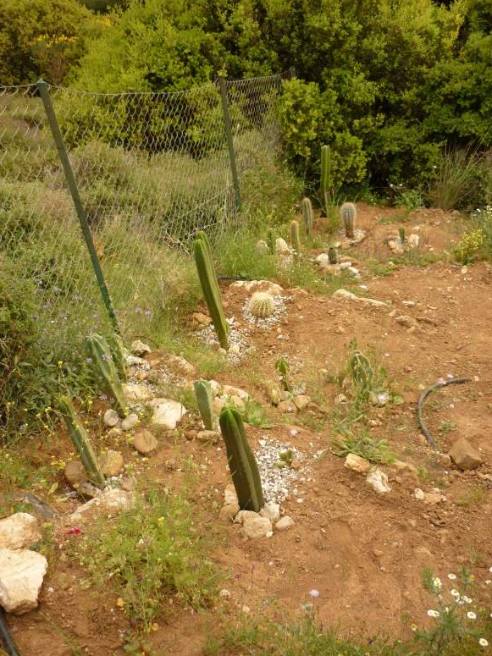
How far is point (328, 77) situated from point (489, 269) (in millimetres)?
3201

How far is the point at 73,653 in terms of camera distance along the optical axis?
86.8 inches

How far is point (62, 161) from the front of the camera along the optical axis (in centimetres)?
376

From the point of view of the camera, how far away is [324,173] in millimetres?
6590

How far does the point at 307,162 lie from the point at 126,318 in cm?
374

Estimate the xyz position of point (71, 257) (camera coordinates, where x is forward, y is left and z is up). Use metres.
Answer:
(4.28, 1.28, 0.51)

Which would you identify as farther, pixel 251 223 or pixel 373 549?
pixel 251 223

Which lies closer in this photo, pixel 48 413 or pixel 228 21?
pixel 48 413

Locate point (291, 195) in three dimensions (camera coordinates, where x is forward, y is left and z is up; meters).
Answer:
(6.87, -0.54, 1.55)

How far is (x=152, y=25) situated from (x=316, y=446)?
20.5 feet

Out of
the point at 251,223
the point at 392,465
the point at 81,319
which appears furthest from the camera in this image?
the point at 251,223

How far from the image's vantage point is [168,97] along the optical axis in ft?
21.1

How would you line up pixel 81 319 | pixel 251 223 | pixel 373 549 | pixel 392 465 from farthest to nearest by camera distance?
pixel 251 223 → pixel 81 319 → pixel 392 465 → pixel 373 549

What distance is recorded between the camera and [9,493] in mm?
2859

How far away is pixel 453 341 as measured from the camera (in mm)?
4467

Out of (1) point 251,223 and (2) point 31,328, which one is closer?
(2) point 31,328

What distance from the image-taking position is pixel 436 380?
13.1 ft

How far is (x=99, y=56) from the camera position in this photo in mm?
7738

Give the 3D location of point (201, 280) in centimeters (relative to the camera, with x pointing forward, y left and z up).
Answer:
(405, 31, 33)

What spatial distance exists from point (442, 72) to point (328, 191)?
72.3 inches

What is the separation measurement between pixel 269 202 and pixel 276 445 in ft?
12.7

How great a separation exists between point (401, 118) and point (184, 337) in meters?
4.48

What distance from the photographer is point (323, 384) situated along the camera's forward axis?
393 cm
